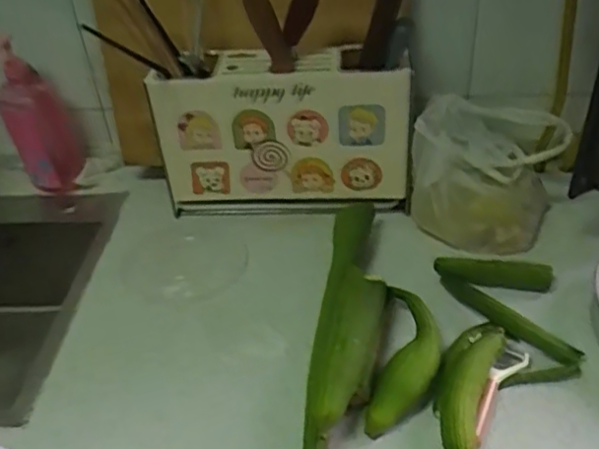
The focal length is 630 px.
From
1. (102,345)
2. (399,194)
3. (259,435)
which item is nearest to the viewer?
(259,435)

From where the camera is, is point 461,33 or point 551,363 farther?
point 461,33

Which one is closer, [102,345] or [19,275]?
[102,345]

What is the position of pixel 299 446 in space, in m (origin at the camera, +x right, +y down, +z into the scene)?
(-0.001, 0.228, 0.652)

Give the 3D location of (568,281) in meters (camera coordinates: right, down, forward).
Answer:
(0.348, 0.073, 0.819)

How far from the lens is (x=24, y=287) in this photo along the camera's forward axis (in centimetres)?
107.7

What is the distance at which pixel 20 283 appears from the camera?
3.526 ft

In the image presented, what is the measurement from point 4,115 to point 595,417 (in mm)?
905

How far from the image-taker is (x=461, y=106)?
0.851 meters

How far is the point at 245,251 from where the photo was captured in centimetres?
93.9

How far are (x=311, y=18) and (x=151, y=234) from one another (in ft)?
1.310

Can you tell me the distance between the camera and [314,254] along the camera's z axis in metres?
0.919

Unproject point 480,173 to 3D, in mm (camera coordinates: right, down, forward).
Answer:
(250, -70, 877)

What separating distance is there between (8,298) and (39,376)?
14.56 inches

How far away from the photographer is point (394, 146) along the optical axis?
34.27 inches

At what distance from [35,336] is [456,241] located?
29.56 inches

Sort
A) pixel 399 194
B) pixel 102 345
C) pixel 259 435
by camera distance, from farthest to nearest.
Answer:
pixel 399 194 > pixel 102 345 > pixel 259 435

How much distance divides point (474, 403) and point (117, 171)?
2.343 feet

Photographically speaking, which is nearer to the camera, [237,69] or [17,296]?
[237,69]

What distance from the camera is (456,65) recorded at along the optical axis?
980 mm

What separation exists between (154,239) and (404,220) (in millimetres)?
379

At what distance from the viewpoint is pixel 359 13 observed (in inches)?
36.05

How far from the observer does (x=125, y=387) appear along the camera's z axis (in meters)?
0.769
